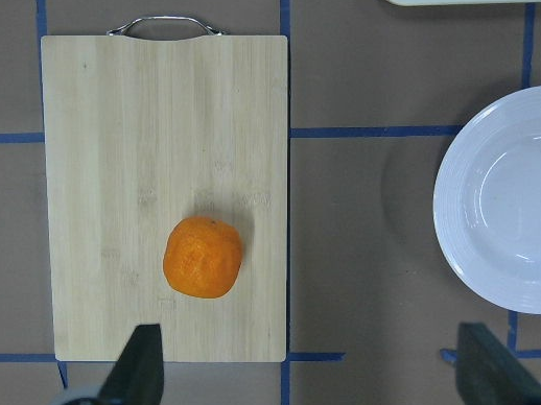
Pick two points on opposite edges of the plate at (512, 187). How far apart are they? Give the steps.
True size ≈ 21.1 cm
Edge pixels: (511, 94), (511, 309)
Size in the image = 309 - 94 = 215 px
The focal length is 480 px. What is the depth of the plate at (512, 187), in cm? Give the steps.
Depth = focal length · true size / size in the image = 480 · 21.1 / 215 = 47.1 cm
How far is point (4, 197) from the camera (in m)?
0.498
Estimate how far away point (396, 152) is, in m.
0.491
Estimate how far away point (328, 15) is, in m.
0.475
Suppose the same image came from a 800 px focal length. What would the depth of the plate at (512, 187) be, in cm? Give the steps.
Depth = focal length · true size / size in the image = 800 · 21.1 / 215 = 78.5 cm
